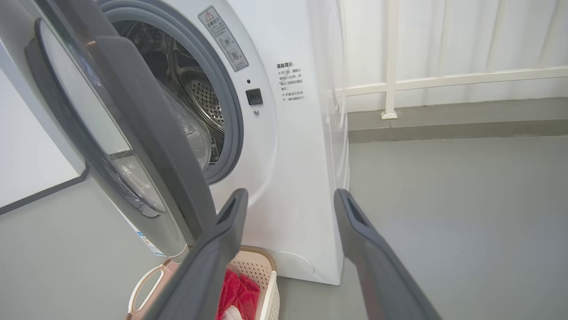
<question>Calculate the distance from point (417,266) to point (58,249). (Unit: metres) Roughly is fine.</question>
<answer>1.21</answer>
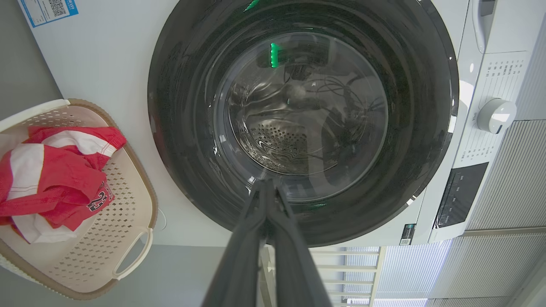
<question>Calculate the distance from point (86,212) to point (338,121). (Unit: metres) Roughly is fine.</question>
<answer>0.42</answer>
